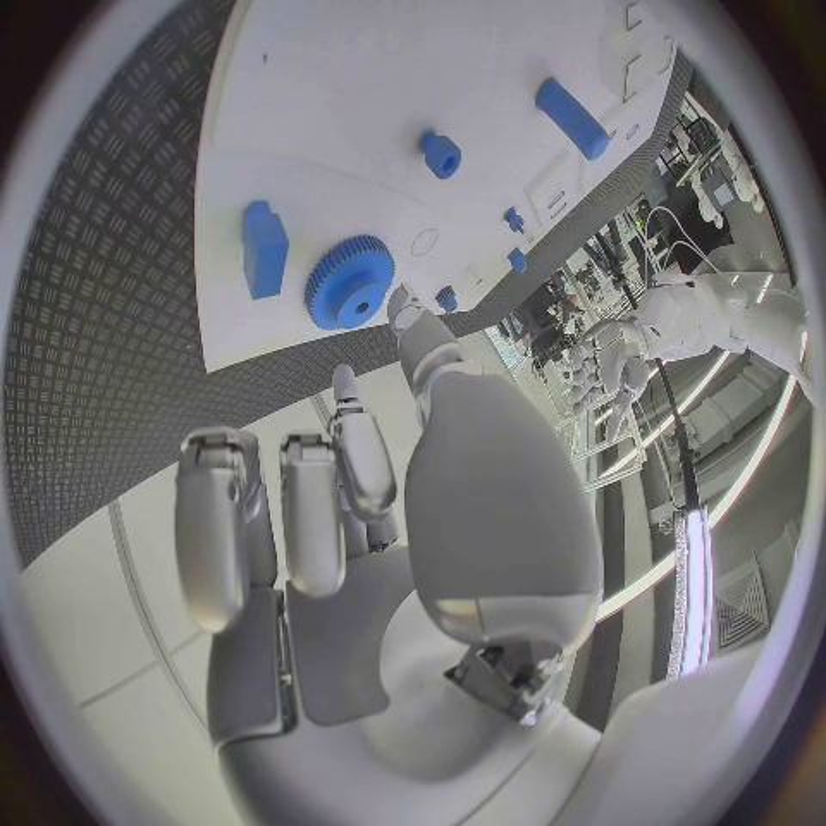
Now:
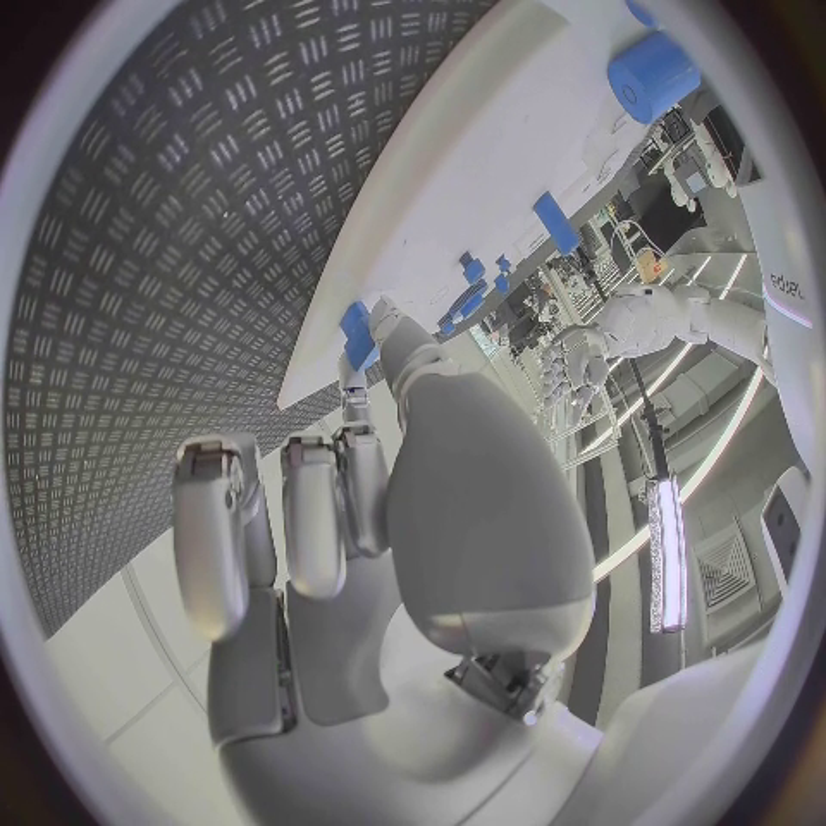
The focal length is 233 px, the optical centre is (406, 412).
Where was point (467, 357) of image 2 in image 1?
[488, 361]
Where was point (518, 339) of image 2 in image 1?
[541, 350]
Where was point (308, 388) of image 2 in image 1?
[240, 346]
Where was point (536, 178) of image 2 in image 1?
[522, 26]
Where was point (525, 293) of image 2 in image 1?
[548, 299]
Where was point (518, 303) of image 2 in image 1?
[542, 312]
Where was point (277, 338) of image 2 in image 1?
[164, 259]
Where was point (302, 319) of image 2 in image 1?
[190, 233]
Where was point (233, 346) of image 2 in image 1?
[107, 265]
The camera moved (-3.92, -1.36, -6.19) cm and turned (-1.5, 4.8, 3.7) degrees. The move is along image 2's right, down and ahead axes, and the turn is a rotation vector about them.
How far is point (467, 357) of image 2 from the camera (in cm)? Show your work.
In image 1: (488, 361)
Lens distortion: too large to triangulate
Depth by eye ≈ 133.1 cm
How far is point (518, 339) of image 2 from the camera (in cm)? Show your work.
In image 1: (541, 350)
Lens distortion: too large to triangulate
Depth by eye ≈ 179.1 cm
